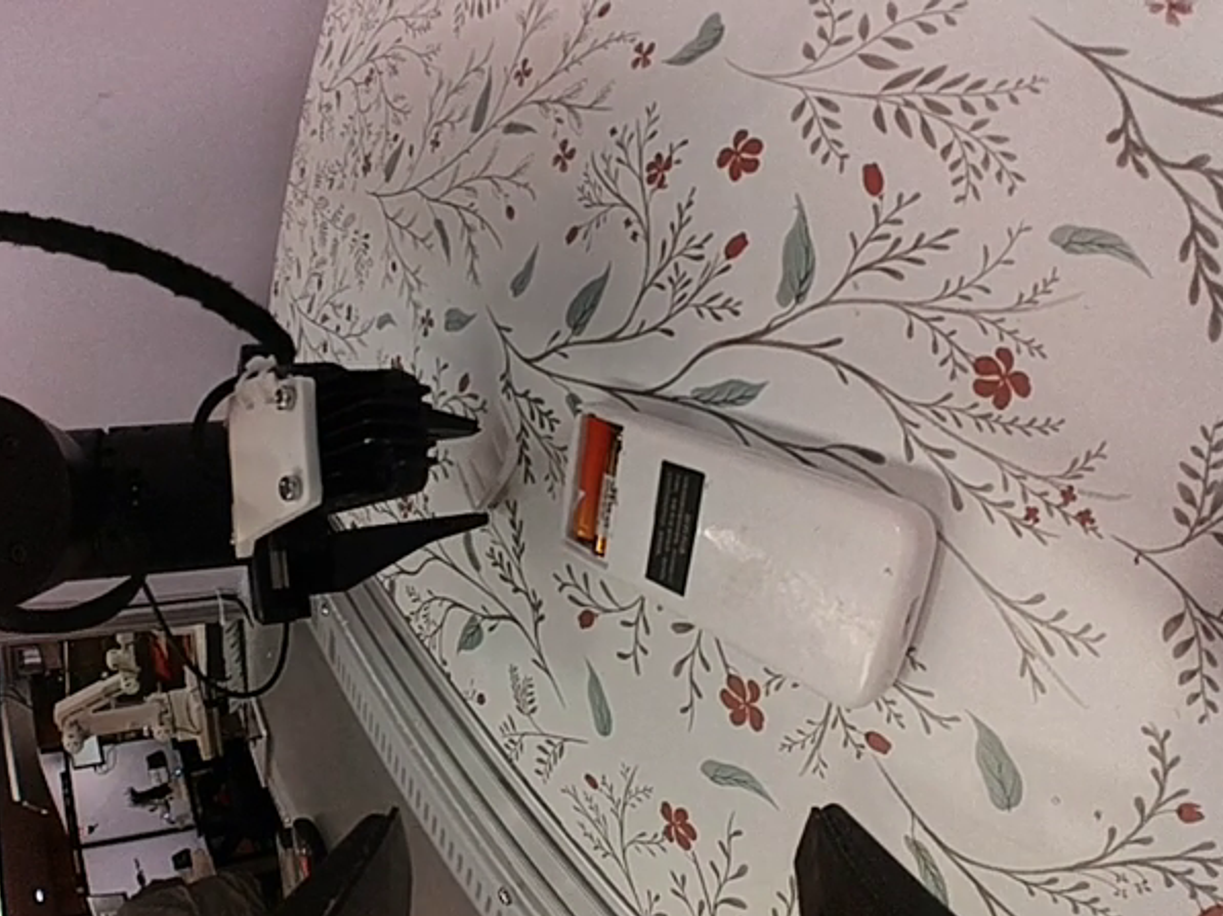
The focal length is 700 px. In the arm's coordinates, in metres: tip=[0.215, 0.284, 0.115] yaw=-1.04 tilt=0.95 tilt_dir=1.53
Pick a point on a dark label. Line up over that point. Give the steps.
Dark label: pixel (679, 501)
Spot straight below the gripper: (918, 692)
Offset right in the image: about -0.066 m
Offset up in the image: about 0.052 m
Image right, in the arm's axes = (cos(yaw), sin(yaw)) = (cos(-1.04), sin(-1.04)) = (0.506, -0.862)
Image up, in the arm's axes = (-sin(yaw), cos(yaw)) = (0.862, 0.506)
Move = offset right * image right + offset up * image up = -0.066 * (0.506, -0.862) + 0.052 * (0.862, 0.506) = (0.011, 0.083) m
New position = tip + move = (0.215, 0.284) + (0.011, 0.083) = (0.226, 0.367) m
Length of the move = sqrt(0.011^2 + 0.083^2) = 0.084 m
Lined up before moving (within 0.02 m)? 0.084 >= 0.02, so no
